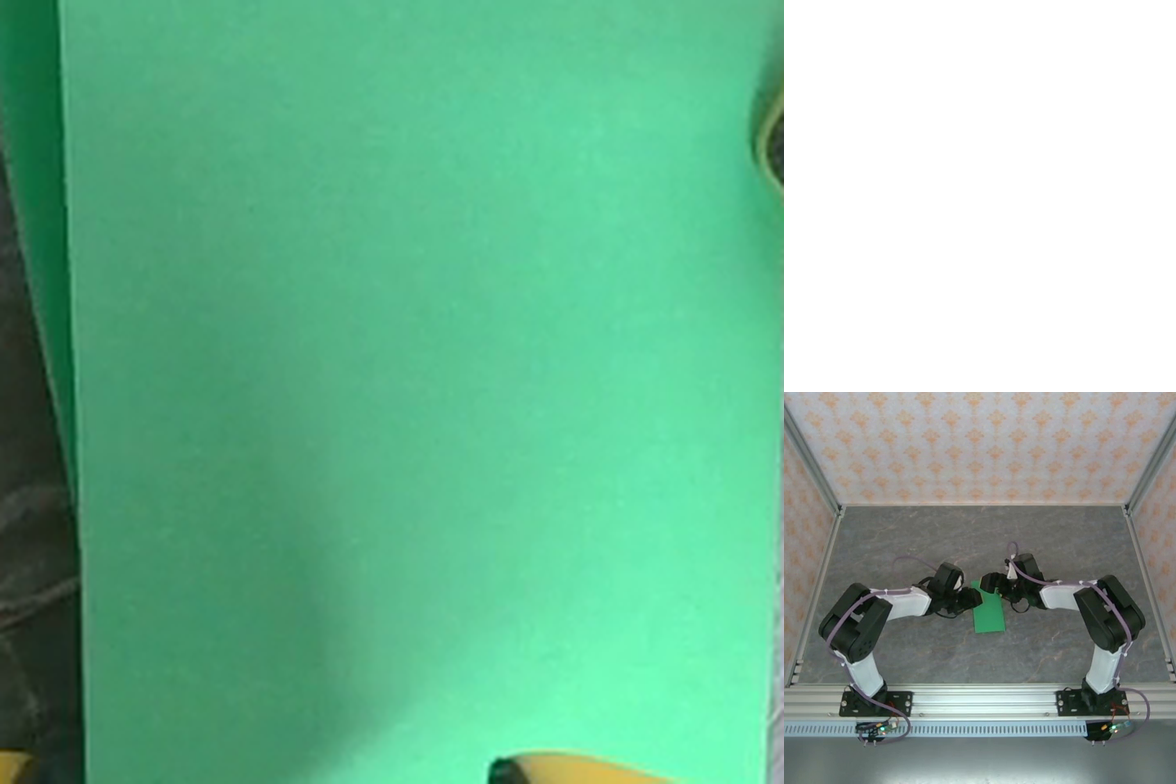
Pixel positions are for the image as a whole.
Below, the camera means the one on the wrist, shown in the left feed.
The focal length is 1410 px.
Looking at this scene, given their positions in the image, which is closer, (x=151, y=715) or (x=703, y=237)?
(x=151, y=715)

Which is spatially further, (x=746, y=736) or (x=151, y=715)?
(x=746, y=736)

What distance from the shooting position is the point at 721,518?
0.486 ft

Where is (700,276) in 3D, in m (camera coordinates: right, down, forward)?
(0.029, -0.011, 0.136)

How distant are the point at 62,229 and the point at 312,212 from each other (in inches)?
0.72

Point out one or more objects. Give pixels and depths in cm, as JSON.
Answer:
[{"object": "green paper", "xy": [411, 222], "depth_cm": 10.7}]

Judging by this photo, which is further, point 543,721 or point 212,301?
point 543,721

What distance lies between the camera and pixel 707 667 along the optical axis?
0.498ft

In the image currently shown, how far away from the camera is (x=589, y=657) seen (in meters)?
0.14

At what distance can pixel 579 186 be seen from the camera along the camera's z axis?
12.0 centimetres

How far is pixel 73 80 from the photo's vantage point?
8.4 cm

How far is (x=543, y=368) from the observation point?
12.2cm

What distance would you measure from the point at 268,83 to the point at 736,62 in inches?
2.26

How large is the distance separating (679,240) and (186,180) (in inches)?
2.26

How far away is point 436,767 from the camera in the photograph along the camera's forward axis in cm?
12.2

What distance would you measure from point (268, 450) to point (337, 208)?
1.8 centimetres

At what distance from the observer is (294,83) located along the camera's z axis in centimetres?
9.6

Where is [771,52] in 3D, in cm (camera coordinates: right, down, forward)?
(3.7, -3.3, 13.8)
